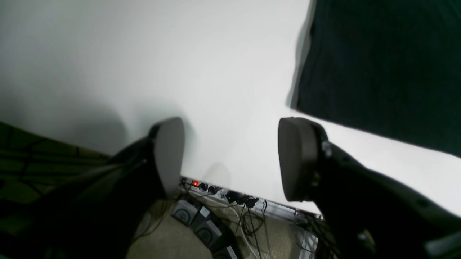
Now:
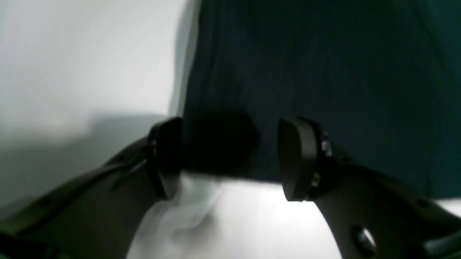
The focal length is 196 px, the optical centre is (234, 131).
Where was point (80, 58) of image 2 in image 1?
[240, 57]
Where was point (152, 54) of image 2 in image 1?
[277, 54]
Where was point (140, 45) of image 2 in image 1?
[271, 49]
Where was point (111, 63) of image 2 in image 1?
[255, 59]
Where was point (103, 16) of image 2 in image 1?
[252, 36]
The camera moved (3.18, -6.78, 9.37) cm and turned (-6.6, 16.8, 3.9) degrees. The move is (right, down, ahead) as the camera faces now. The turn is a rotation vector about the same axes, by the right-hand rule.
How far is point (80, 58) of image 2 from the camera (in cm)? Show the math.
In image 1: (240, 57)
Lens distortion: small
With the camera's turn undone = (240, 57) rotated by (6.6, -16.8, -3.9) degrees = (174, 28)
Disparity in x = 174 - 80 = 94 px
Pixels from centre = 174 - 234 = -60 px
Depth = (focal length × move right - pixels from centre × move ahead) / disparity = (196 × 3.18 - (-60) × 9.37) / 94 = (623.28 - (-562.2)) / 94 = 1185.48 / 94 = 12.6 cm
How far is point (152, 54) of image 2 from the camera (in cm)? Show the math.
In image 1: (277, 54)
Lens distortion: small
With the camera's turn undone = (277, 54) rotated by (6.6, -16.8, -3.9) degrees = (213, 27)
Disparity in x = 213 - 152 = 61 px
Pixels from centre = 213 - 234 = -21 px
Depth = (focal length × move right - pixels from centre × move ahead) / disparity = (196 × 3.18 - (-21) × 9.37) / 61 = (623.28 - (-196.77)) / 61 = 820.05 / 61 = 13.4 cm
